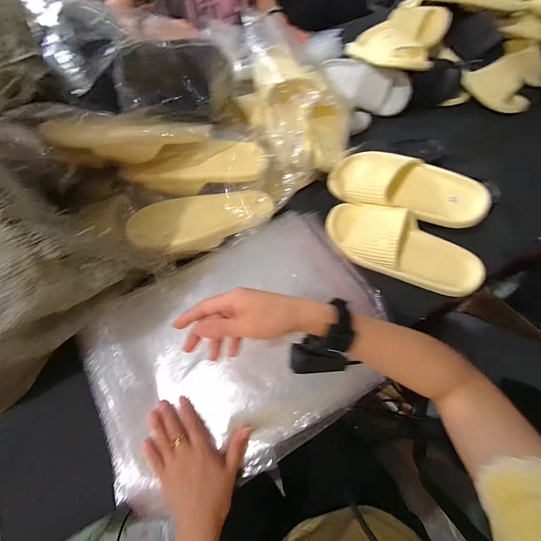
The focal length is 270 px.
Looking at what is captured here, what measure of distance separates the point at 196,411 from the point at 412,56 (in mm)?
809

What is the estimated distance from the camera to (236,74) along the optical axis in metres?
0.542

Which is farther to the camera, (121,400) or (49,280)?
(121,400)

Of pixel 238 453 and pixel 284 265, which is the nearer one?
pixel 238 453

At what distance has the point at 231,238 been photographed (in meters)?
0.471

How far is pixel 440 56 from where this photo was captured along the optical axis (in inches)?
27.12

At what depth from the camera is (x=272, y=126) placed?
0.521 meters

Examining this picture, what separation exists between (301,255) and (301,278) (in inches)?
1.74

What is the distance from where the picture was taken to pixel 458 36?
666 millimetres

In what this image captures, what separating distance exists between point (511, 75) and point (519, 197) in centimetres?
29.9

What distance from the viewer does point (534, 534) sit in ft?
0.607

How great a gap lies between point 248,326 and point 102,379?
272mm

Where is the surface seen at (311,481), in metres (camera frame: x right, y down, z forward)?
(0.079, 0.410, 0.534)

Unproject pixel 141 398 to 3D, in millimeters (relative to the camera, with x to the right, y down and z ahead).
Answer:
(-186, 185, 396)

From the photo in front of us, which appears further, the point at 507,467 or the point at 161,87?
the point at 161,87

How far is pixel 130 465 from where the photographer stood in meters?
0.364

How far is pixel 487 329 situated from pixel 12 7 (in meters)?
1.117

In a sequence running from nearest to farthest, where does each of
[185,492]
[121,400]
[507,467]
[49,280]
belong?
[507,467] → [49,280] → [185,492] → [121,400]

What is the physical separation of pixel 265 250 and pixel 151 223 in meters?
0.191

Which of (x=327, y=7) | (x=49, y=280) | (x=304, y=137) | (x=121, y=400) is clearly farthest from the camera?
(x=327, y=7)

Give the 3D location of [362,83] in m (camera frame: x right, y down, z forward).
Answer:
(0.225, -0.460, 0.674)

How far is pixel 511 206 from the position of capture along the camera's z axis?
74.2cm

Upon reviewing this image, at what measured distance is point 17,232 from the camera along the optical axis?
25.5cm
